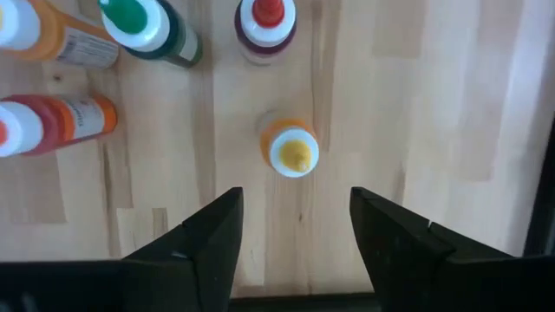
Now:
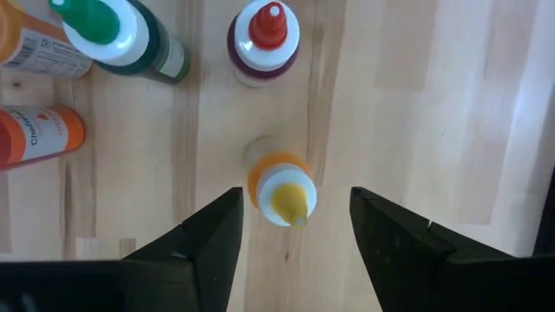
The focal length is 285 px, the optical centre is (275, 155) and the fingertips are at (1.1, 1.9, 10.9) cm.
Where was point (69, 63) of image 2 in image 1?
[100, 55]
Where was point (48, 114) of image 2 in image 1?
[87, 101]
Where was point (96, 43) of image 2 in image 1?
[129, 33]
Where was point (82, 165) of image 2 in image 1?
[116, 144]
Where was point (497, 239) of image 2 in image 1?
[497, 194]
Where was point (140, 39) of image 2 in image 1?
[163, 27]
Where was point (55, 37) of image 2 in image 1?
[89, 33]
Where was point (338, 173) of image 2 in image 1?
[343, 141]
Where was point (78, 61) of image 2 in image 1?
[107, 52]
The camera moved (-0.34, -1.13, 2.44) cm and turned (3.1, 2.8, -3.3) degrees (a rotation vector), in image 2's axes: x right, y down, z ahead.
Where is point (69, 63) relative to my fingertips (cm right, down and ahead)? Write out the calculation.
Same point in image 1: (100, 55)
Lens distortion: small
With the camera's turn undone = (100, 55) rotated by (-3.1, -2.8, 3.3) degrees = (90, 59)
Disparity in x = 90 − 69 = 21 px
Pixels from centre = 90 − 275 = -185 px
Depth = (focal length × move right − pixels from centre × move ahead) ÷ disparity = (285 × (-0.34) − (-185) × 2.44) ÷ 21 = (-96.9 − (-451.4)) ÷ 21 = 354.5 ÷ 21 = 16.9 cm
Right of the camera ≈ -12.4 cm
Down from the camera ≈ -5.5 cm
Offset = (right, down, depth) − fingertips = (-12.4, -5.5, 16.9) − (1.1, 1.9, 10.9) = (-13.5, -7.4, 6.0) cm
Would closing now pinch that exact spot? no
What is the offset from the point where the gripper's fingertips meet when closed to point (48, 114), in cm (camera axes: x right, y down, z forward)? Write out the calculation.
Same point in image 1: (87, 101)
Lens distortion: small
With the camera's turn undone = (87, 101) rotated by (-3.1, -2.8, 3.3) degrees = (71, 104)
Disparity in x = 71 − 48 = 23 px
Pixels from centre = 71 − 275 = -204 px
Depth = (focal length × move right − pixels from centre × move ahead) ÷ disparity = (285 × (-0.34) − (-204) × 2.44) ÷ 23 = (-96.9 − (-497.76)) ÷ 23 = 400.86 ÷ 23 = 17.4 cm
Right of the camera ≈ -14.1 cm
Down from the camera ≈ -2.5 cm
Offset = (right, down, depth) − fingertips = (-14.1, -2.5, 17.4) − (1.1, 1.9, 10.9) = (-15.2, -4.4, 6.5) cm
Would closing now pinch that exact spot? no
